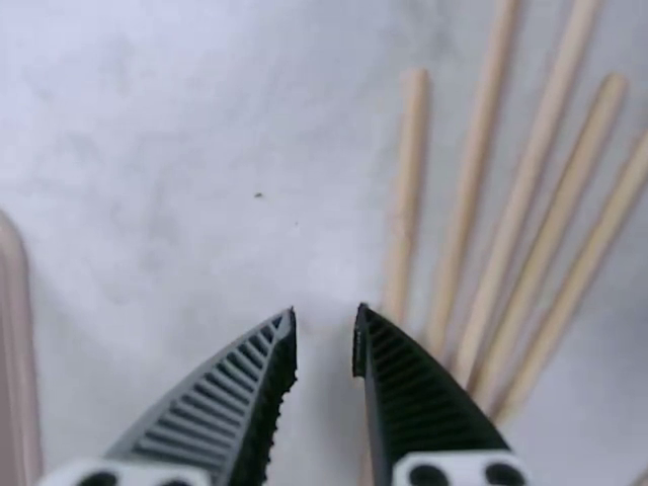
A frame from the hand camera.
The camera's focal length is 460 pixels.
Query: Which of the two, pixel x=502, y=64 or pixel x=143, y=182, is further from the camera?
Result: pixel x=143, y=182
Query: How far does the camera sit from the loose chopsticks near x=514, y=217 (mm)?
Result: 117
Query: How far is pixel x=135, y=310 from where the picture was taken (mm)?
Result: 144
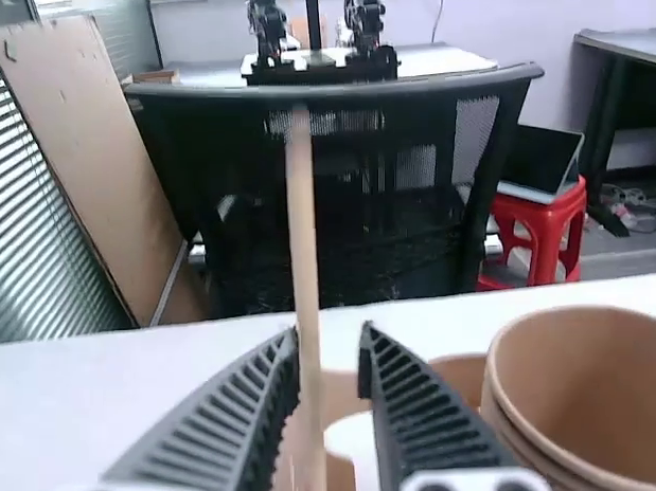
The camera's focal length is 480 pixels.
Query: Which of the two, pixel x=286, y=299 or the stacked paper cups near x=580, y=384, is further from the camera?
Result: pixel x=286, y=299
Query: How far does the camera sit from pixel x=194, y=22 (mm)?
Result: 1923
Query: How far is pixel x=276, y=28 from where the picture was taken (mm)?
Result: 1099
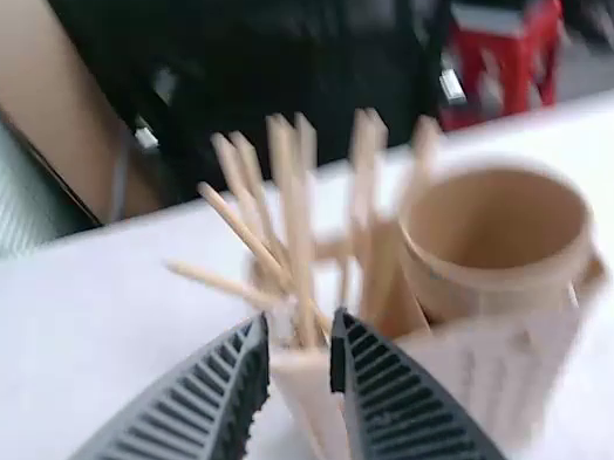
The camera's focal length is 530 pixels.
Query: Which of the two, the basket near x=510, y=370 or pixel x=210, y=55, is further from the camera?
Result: pixel x=210, y=55
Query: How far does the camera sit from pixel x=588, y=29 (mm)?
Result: 2078
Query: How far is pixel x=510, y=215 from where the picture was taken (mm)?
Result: 248
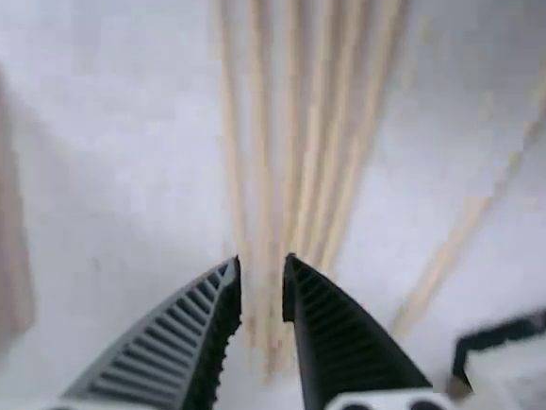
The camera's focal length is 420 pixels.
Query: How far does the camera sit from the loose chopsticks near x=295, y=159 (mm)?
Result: 173
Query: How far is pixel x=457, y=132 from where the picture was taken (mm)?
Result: 160
